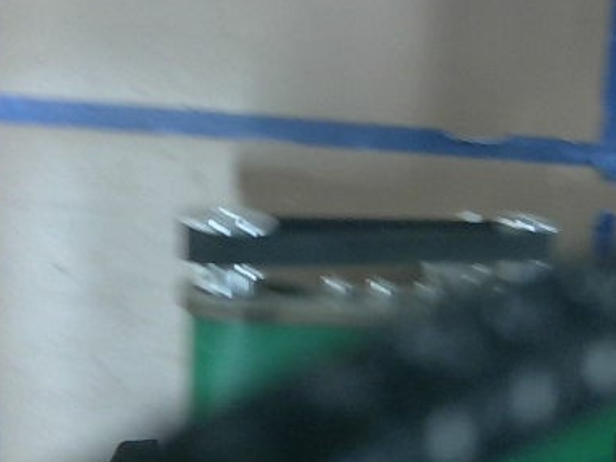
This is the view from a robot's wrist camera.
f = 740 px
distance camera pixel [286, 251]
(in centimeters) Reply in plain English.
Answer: Looks like 28.4 centimeters.
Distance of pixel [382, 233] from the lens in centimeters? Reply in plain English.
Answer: That's 28.5 centimeters.
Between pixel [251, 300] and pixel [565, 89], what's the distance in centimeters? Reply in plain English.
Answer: Close to 14.5 centimeters.
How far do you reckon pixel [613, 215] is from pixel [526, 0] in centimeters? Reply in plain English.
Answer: That's roughly 9.0 centimeters.
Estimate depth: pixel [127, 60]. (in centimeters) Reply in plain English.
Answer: Around 27.2 centimeters.
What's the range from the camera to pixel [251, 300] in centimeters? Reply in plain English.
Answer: Depth: 29.1 centimeters.
